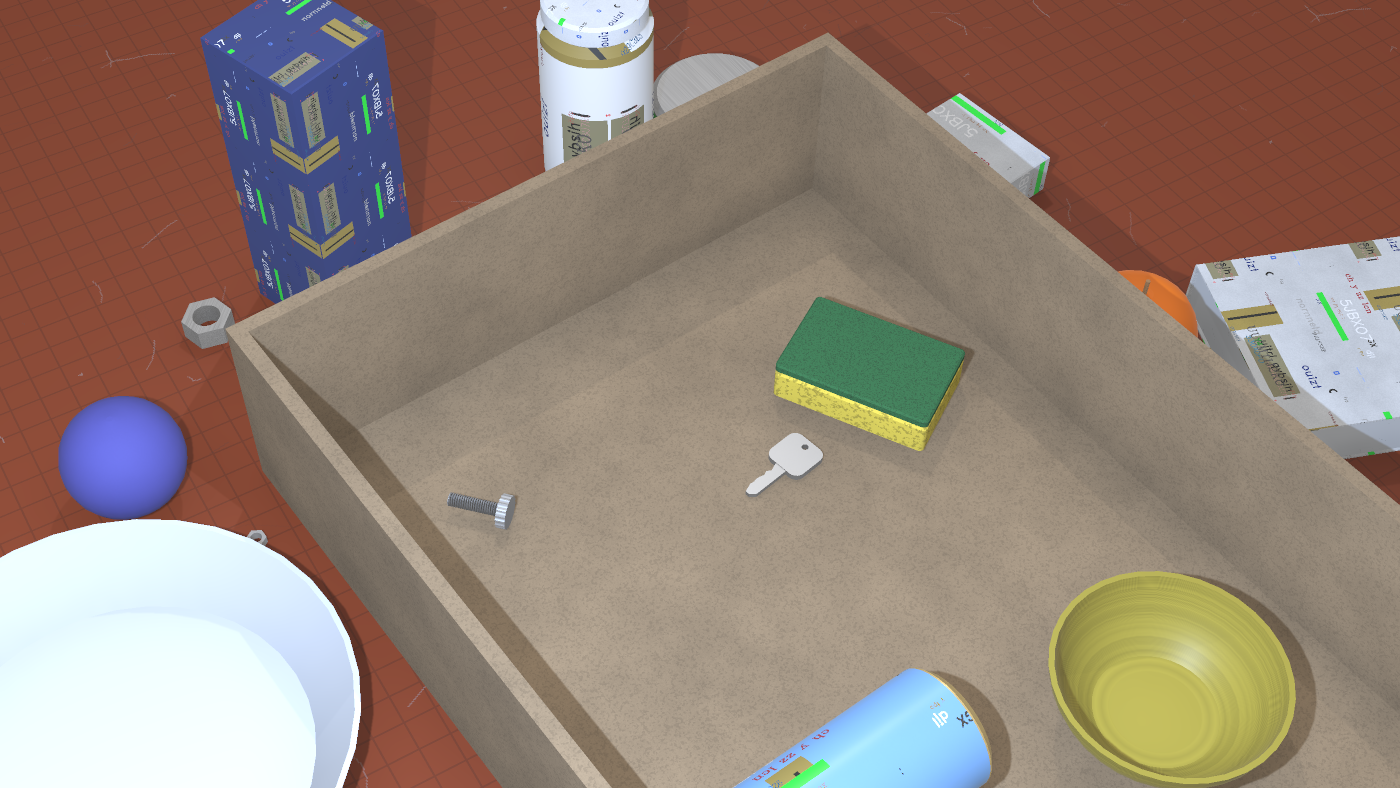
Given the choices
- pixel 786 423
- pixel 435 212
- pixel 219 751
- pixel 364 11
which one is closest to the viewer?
pixel 219 751

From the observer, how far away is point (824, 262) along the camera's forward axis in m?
1.150

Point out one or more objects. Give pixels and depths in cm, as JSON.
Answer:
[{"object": "sponge", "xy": [868, 373], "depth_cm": 105.7}, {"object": "key", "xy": [788, 462], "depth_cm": 104.6}]

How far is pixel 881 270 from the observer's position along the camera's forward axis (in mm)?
1147

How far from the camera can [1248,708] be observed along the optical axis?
3.083ft

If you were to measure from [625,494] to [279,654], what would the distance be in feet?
0.675

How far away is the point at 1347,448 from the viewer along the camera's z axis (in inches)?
41.74

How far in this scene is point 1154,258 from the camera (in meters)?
1.163

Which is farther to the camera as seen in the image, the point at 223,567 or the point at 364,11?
the point at 364,11

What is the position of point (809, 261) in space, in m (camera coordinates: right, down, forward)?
(0.068, -0.082, 1.151)

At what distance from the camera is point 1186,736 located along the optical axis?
3.087 feet

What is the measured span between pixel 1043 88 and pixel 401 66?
43.5 centimetres

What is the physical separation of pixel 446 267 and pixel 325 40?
13.6 centimetres

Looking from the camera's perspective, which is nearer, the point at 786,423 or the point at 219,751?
the point at 219,751

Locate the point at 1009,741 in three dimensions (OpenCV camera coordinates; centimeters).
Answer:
(15.6, 17.6, 94.1)

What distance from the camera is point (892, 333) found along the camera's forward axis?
1.077m

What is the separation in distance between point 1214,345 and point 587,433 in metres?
0.378

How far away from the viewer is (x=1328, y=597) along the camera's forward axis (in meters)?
0.959
